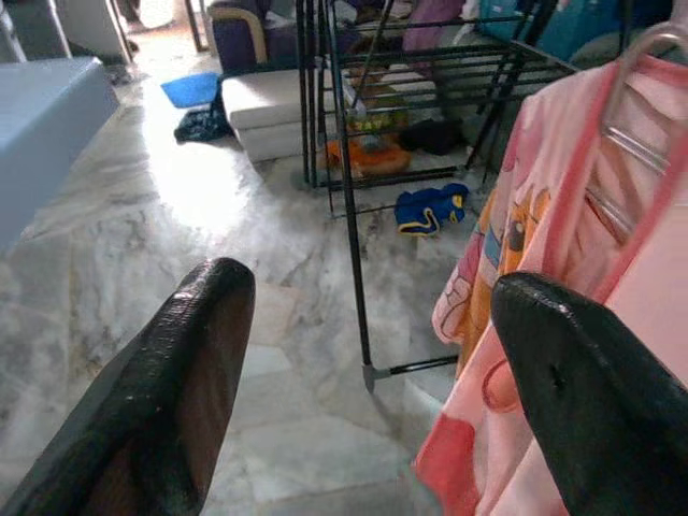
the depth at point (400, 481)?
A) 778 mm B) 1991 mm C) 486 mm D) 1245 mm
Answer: A
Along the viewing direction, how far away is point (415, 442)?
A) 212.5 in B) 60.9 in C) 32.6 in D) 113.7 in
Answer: C
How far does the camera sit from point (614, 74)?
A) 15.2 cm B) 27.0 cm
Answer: B
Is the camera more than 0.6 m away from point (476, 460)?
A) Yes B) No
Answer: B
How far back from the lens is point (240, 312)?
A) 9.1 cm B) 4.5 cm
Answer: A
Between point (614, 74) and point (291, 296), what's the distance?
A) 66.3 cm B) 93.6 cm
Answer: B
